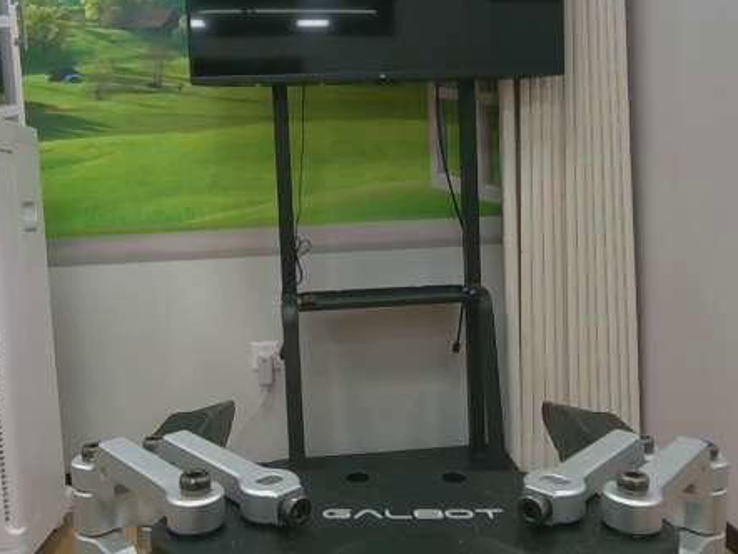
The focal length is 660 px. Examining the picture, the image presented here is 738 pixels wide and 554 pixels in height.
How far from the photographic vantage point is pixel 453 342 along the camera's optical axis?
198.1 cm

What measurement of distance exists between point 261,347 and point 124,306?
0.422 m

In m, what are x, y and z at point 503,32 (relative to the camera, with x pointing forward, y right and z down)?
(1.657, 0.343, -0.626)

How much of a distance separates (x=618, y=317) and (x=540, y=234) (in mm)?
330

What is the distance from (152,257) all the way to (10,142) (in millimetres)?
540

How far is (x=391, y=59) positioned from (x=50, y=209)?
106.6 centimetres

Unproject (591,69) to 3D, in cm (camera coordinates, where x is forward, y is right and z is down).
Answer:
(176.7, 60.5, -56.6)

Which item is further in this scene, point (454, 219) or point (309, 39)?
point (454, 219)

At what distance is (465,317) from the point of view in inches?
74.82

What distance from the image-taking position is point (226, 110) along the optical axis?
1865 millimetres

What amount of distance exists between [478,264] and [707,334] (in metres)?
0.598

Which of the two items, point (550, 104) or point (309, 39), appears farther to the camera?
point (550, 104)

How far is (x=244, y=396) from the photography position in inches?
77.41

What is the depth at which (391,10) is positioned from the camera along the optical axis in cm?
162.2

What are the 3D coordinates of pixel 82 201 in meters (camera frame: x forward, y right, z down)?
(1.869, -0.830, -0.221)

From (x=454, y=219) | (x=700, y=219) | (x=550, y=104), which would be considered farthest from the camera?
(x=454, y=219)

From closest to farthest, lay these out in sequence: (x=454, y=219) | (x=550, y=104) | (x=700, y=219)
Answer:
(x=700, y=219) < (x=550, y=104) < (x=454, y=219)

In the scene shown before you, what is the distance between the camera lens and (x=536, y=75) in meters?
1.681

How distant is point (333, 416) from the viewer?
6.521 ft

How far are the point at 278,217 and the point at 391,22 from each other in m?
0.636

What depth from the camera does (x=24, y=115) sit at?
1.802 meters

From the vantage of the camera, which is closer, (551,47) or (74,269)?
(551,47)

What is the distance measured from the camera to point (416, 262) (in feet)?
6.414
